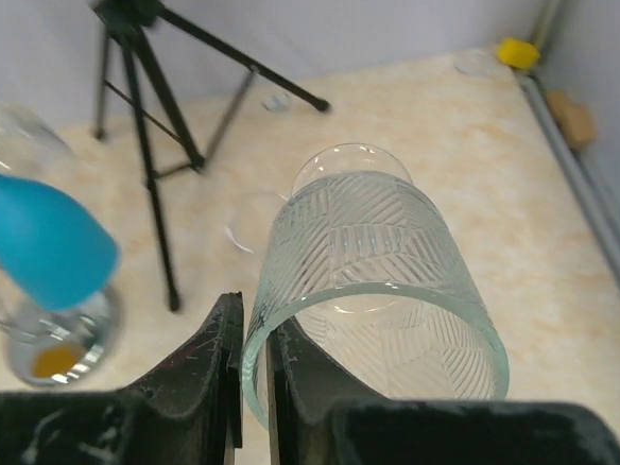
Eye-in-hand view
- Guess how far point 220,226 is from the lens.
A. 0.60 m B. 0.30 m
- A
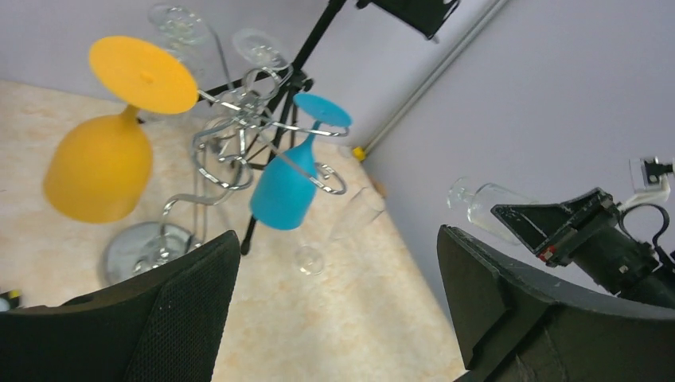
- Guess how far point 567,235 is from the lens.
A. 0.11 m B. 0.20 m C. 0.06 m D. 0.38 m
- D
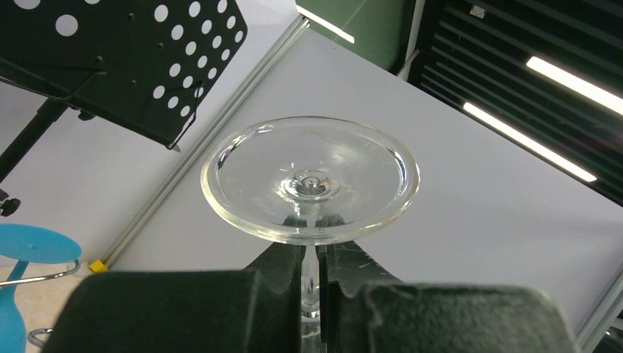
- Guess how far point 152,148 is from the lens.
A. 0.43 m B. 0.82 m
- B
